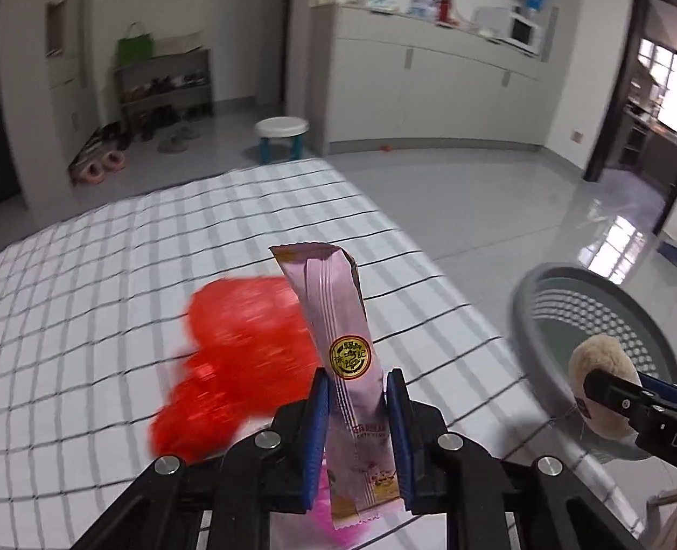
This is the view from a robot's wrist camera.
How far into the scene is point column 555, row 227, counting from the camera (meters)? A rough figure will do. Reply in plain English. The camera sees point column 555, row 227 at a depth of 1.38 meters.
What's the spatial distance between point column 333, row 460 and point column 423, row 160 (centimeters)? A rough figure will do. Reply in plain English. The direct distance between point column 333, row 460 and point column 423, row 160 works out to 185 centimeters.
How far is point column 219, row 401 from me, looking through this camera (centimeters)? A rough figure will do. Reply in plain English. Seen from the camera, point column 219, row 401 lies at a depth of 19 centimeters.
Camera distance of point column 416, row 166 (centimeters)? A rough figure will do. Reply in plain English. The camera sees point column 416, row 166 at a depth of 169 centimeters.
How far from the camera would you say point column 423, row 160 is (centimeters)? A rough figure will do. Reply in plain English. The camera is separated from point column 423, row 160 by 175 centimeters.
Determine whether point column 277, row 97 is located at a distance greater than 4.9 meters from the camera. No
